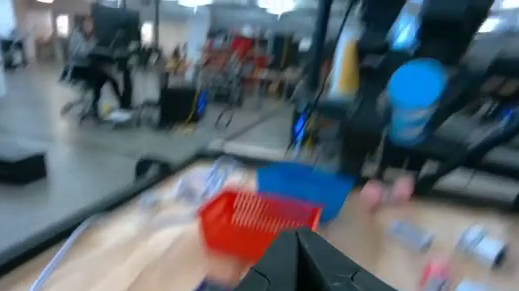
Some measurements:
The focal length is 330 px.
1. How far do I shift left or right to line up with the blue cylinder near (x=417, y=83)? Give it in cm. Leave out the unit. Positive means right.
11.8
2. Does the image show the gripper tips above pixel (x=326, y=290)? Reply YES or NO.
YES
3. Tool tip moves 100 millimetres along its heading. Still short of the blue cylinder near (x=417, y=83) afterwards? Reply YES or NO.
YES
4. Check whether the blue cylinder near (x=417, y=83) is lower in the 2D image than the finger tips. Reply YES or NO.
NO
